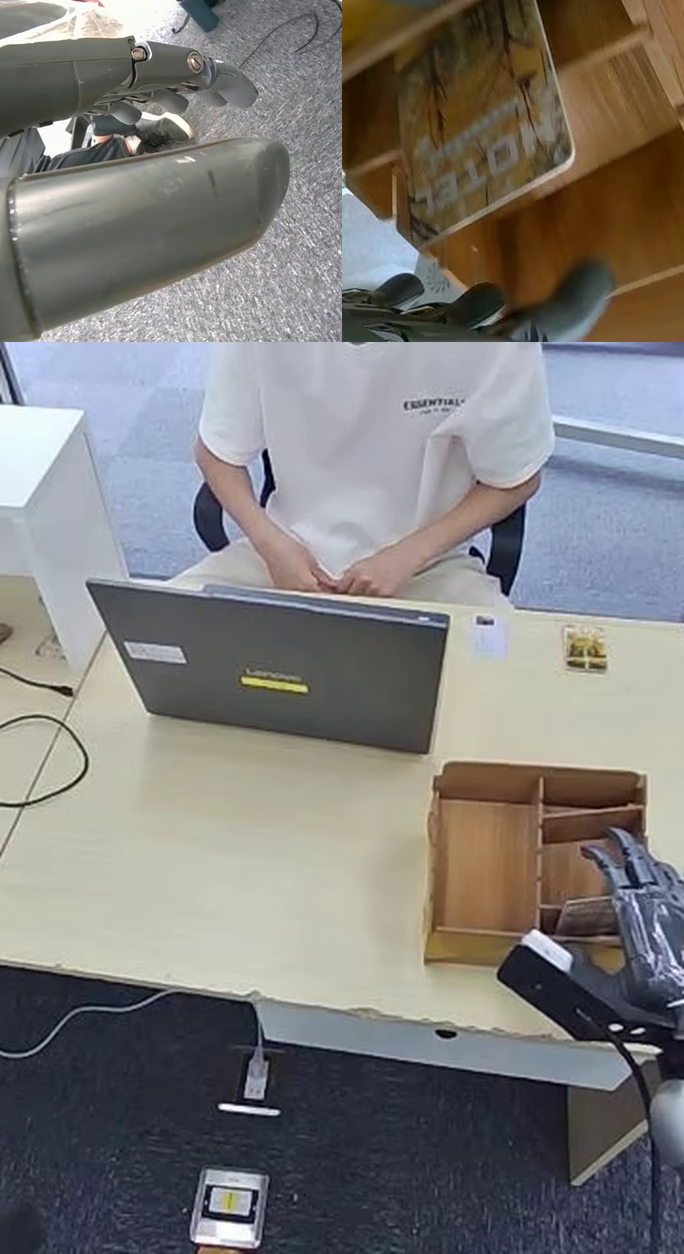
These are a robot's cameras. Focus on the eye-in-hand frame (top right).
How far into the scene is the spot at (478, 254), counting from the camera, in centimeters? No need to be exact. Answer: about 22 centimeters
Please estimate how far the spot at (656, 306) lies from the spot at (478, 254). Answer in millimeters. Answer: about 81 millimeters
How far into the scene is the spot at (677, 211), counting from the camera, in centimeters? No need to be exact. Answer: about 20 centimeters
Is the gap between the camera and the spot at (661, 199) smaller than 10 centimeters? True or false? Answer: false
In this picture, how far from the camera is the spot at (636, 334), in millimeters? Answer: about 222 millimeters
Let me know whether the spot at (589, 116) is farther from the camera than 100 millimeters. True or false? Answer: true
